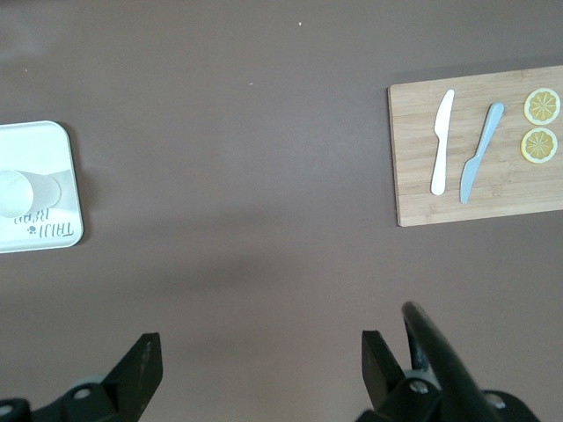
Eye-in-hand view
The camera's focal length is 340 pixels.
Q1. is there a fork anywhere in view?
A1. no, no fork here

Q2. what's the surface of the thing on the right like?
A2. it has a light wood grain running across it.

Q3. distance from the cup at 27,192 to the surface at 313,263?
A3. 47.6 centimetres

Q4. What's the z-distance of the cup at 27,192 from the camera?
A4. 52.8 centimetres

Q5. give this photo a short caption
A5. robot gripper above a kitchen-style tabletop setup

